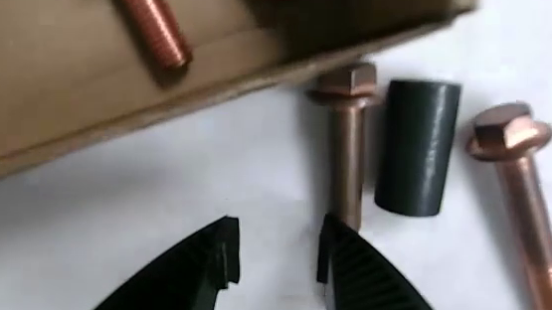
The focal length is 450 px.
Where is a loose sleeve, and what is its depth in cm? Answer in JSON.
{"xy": [420, 161], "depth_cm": 11.4}
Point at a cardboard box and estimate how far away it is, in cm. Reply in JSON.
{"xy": [93, 98], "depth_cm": 12.3}
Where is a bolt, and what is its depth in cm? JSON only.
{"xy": [345, 153], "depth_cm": 12.1}
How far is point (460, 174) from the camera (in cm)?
13.1
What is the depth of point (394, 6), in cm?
8.8
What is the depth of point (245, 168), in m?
0.130
